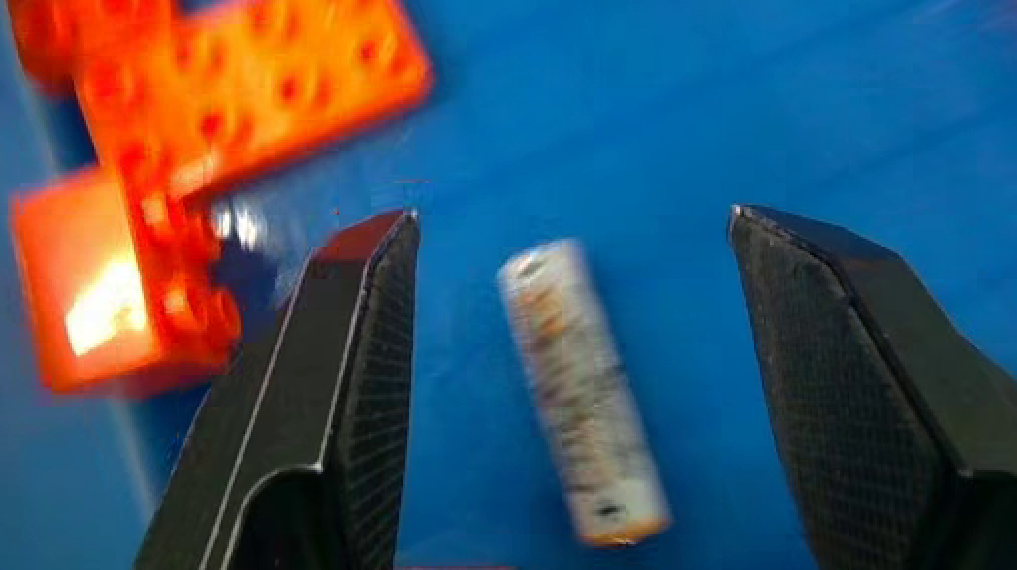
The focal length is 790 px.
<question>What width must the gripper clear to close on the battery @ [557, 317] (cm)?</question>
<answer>~1.5 cm</answer>
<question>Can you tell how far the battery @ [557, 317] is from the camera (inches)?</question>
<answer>~5.0 in</answer>
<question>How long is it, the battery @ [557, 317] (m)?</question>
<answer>~0.048 m</answer>
